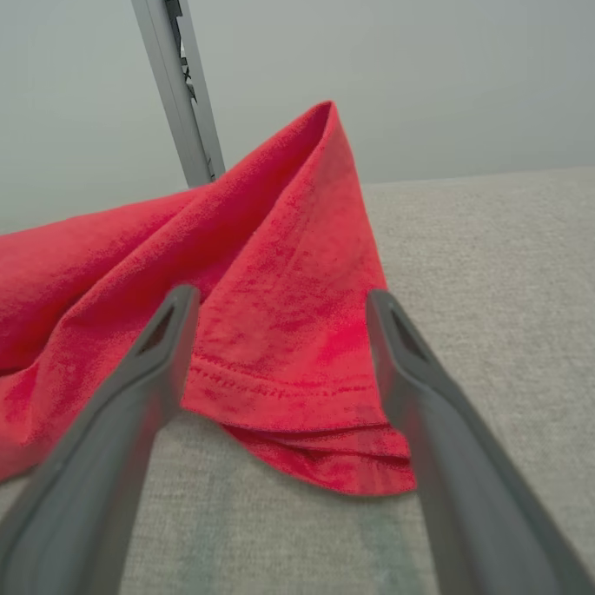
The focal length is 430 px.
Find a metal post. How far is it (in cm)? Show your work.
Location: (175, 75)
Endpoints: (155, 79), (202, 68)
Size in pixels = sqrt((202 - 155)^2 + (79 - 68)^2) = 48 px
True size: about 6.5 cm
Depth = focal length * true size / size in pixels = 430 * 6.5 / 48 = 58.2 cm
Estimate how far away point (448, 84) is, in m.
0.521
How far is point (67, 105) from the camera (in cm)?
58.6
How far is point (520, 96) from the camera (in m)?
0.518
